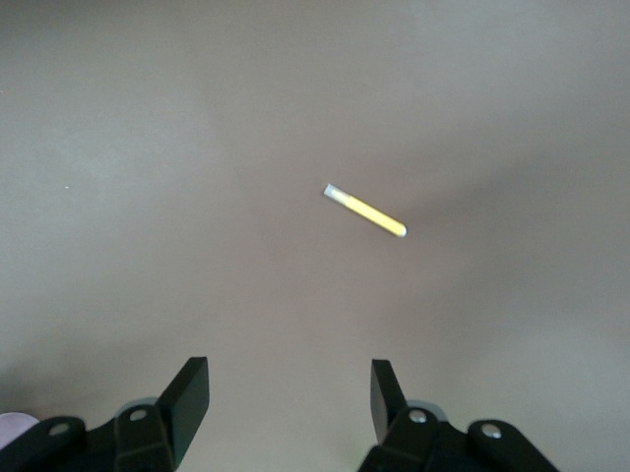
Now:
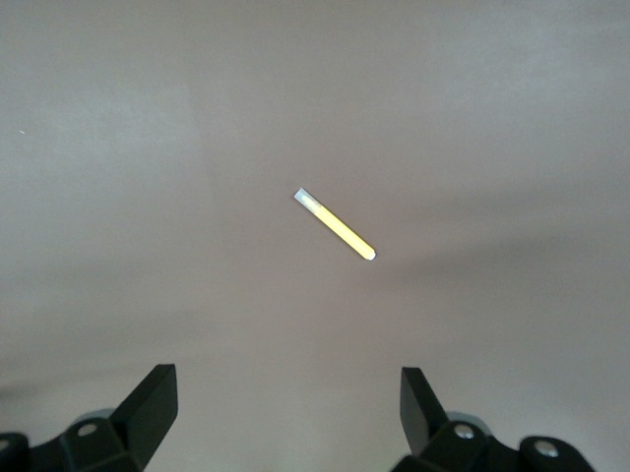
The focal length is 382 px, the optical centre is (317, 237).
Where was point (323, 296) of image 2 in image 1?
[366, 277]
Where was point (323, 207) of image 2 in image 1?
[351, 197]
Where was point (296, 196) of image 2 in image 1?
[326, 192]
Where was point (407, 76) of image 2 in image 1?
[404, 63]
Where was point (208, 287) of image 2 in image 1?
[261, 291]
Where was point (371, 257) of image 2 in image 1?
[403, 233]
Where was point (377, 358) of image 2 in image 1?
[424, 322]
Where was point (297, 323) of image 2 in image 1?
[347, 305]
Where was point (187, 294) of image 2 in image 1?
[244, 301]
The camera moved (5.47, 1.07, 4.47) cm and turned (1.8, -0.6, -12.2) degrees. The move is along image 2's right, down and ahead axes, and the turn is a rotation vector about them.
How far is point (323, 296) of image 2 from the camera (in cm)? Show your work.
Match in image 1: (366, 277)
Lens distortion: small
Corrected for the turn = (366, 277) rotated by (-1.8, 0.6, 12.2) degrees = (359, 299)
Disparity in x = 359 - 323 = 36 px
Pixels from centre = 359 - 317 = 42 px
Depth = (focal length * move right - pixels from centre * move ahead) / disparity = (382 * 5.47 - 42 * 4.47) / 36 = (2089.54 - 187.74) / 36 = 1901.8 / 36 = 52.8 cm
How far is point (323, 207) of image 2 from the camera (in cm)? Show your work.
Match in image 1: (351, 197)
Lens distortion: small
Corrected for the turn = (351, 197) rotated by (-1.8, 0.6, 12.2) degrees = (361, 217)
Disparity in x = 361 - 323 = 38 px
Pixels from centre = 361 - 317 = 44 px
Depth = (focal length * move right - pixels from centre * move ahead) / disparity = (382 * 5.47 - 44 * 4.47) / 38 = (2089.54 - 196.68) / 38 = 1892.86 / 38 = 49.8 cm
